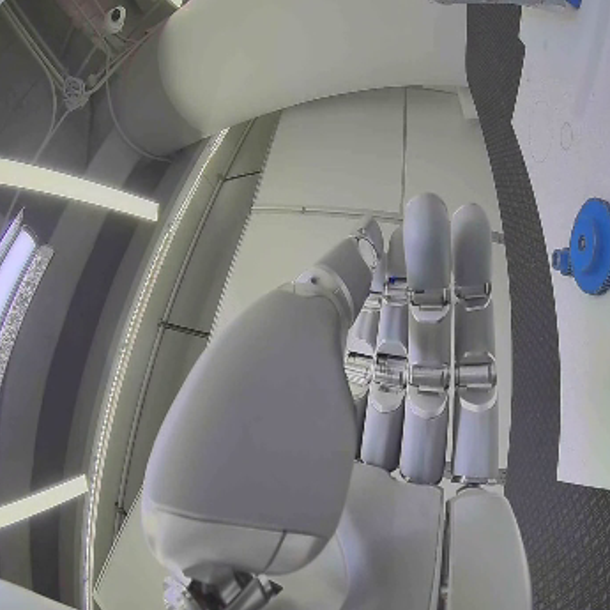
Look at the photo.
How far away from the viewer does point (204, 211) sit?
about 1.81 metres
Point (103, 234) — depth?
about 1.33 metres
Work out how far point (487, 179) is from the camera's viewpoint.
about 0.93 metres
How far away does point (160, 317) sit from the point where this was shot?
about 1.61 metres
how far away is point (297, 241) from point (137, 273)
about 1.02 metres
Estimate the true distance between point (103, 234) and point (204, 211).
about 0.79 metres
